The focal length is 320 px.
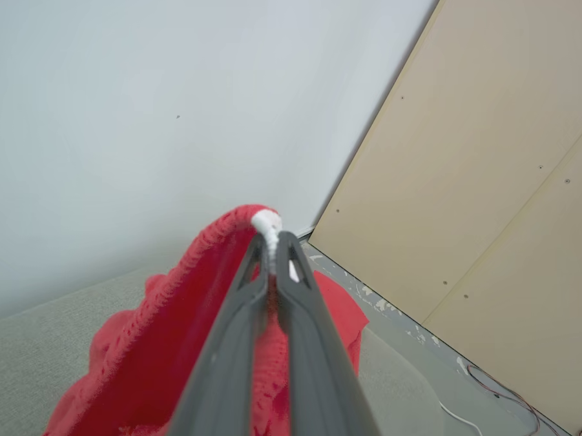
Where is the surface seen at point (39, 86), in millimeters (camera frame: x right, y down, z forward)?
(-279, -147, 317)

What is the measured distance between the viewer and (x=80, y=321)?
1.178 ft

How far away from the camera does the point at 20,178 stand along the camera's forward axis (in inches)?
13.83

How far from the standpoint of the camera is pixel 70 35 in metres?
0.312

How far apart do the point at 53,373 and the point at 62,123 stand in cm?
28.2

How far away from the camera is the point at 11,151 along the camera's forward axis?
32.9cm

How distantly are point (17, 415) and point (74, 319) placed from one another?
12.3 centimetres

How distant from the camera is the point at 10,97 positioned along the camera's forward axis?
0.300m

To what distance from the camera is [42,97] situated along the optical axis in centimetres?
32.5

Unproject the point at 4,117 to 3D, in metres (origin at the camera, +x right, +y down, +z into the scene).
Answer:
(-0.310, -0.109, 0.306)

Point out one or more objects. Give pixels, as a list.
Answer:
- beige panel (532,180)
- garment (157,347)

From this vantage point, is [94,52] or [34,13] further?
[94,52]

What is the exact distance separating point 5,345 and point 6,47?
30.3 cm

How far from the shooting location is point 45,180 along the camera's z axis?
0.374 m

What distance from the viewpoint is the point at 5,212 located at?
0.355 m
